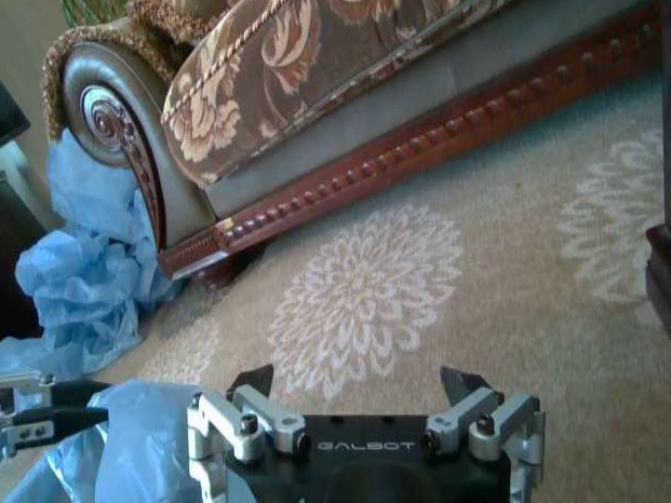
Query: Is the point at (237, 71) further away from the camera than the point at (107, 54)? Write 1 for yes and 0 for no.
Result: 0
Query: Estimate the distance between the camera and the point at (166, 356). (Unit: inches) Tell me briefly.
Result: Estimated at 39.0 inches.
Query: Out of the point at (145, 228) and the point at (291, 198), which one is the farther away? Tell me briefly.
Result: That's the point at (145, 228).
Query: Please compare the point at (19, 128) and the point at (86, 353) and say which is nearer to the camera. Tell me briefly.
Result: The point at (86, 353) is nearer the lens.
